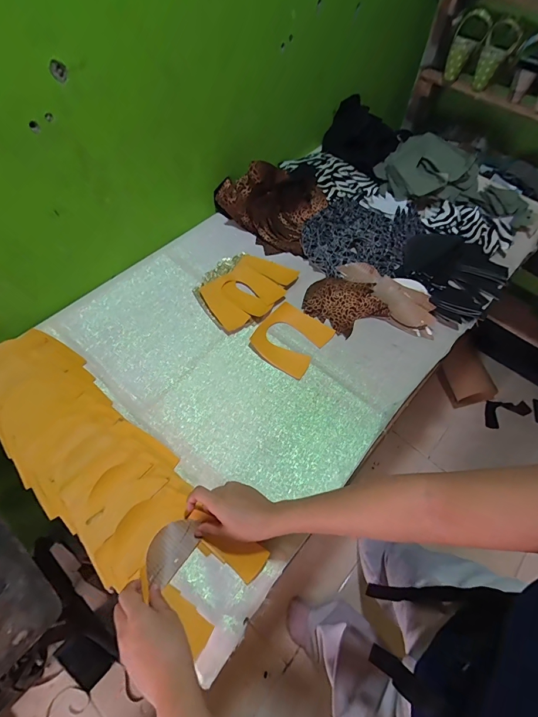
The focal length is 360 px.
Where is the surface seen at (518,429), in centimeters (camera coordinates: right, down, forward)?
(100.6, 28.7, 141.3)

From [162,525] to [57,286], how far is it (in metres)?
0.468

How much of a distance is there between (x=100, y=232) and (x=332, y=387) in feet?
1.664

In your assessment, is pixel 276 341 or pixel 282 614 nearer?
pixel 276 341

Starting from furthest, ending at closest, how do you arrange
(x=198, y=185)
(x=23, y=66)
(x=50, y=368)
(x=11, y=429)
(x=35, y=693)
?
(x=35, y=693)
(x=198, y=185)
(x=50, y=368)
(x=11, y=429)
(x=23, y=66)

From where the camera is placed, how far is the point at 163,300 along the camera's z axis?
0.720 metres

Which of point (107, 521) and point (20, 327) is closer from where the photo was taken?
point (107, 521)

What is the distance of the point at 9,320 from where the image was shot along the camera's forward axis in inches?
24.81

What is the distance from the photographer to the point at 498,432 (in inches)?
55.16

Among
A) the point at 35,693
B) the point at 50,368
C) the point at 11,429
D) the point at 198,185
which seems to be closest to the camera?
the point at 11,429

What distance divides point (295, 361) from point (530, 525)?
42.5 cm

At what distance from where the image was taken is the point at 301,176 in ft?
2.640

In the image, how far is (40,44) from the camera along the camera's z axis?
1.508 feet

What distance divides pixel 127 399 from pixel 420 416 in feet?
3.797

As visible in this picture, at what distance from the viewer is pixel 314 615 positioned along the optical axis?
1.048m

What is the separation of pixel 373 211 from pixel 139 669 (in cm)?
92.1

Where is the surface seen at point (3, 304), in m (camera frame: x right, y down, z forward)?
(-0.448, -0.091, 0.606)

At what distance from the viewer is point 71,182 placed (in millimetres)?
566

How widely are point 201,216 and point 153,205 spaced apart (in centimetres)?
16.3

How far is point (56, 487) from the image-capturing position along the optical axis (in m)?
0.510

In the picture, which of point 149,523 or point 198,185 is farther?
point 198,185

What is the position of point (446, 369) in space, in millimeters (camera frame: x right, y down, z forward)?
(729, 48, 1447)

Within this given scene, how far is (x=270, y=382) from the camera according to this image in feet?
2.077
